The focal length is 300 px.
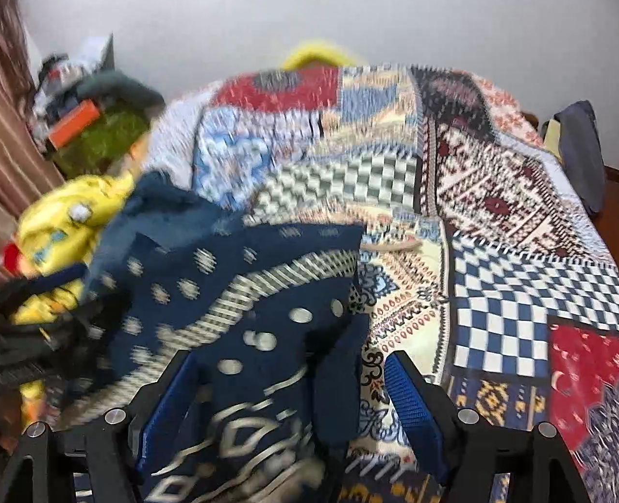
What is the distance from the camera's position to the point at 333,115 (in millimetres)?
470

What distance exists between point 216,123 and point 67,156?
1.285 m

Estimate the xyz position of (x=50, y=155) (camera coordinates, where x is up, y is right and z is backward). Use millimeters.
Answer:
(572, -1379, -1104)

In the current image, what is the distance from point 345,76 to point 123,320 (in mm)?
581

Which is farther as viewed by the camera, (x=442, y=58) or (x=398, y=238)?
(x=442, y=58)

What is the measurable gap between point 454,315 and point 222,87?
589 millimetres

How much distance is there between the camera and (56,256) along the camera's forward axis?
0.343 metres

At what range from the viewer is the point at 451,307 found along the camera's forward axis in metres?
0.200

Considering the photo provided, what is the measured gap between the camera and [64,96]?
0.927m

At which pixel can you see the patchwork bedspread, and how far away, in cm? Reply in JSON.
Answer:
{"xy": [536, 260], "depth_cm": 25.3}

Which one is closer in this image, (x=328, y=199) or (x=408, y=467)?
(x=408, y=467)

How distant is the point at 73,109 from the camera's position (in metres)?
0.939

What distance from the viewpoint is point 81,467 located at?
47 millimetres

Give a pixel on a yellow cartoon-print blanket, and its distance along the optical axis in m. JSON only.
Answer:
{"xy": [65, 221], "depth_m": 0.370}

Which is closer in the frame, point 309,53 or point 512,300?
point 512,300

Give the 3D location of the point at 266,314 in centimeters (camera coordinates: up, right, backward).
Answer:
(-3.0, -2.0, -13.8)

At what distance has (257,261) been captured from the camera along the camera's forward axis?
0.152 metres

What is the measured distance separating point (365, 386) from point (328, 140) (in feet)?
1.169

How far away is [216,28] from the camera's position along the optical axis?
1010 millimetres
